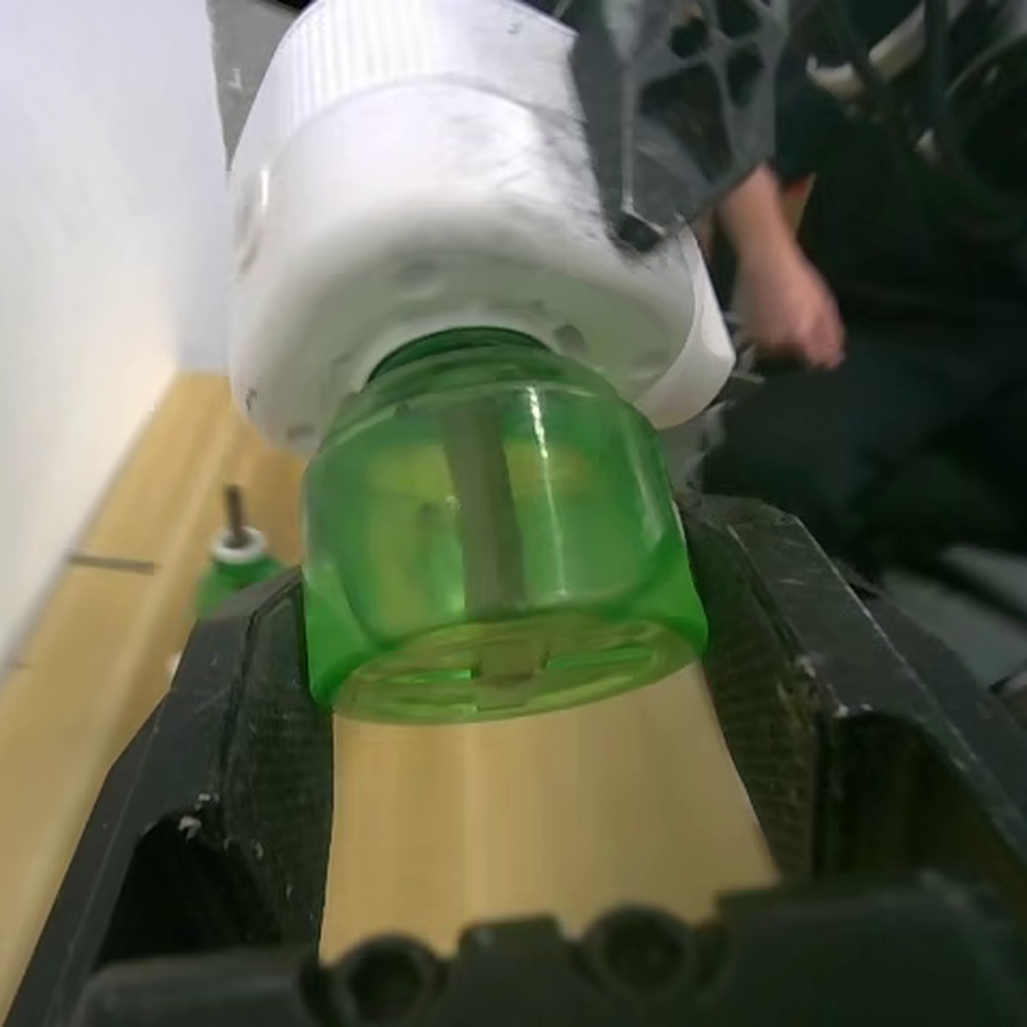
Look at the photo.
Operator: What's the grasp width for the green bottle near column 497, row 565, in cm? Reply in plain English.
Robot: The width across the green bottle near column 497, row 565 works out to 3.6 centimeters.
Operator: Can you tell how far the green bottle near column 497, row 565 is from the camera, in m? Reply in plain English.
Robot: The distance from the camera to the green bottle near column 497, row 565 is 0.075 meters.
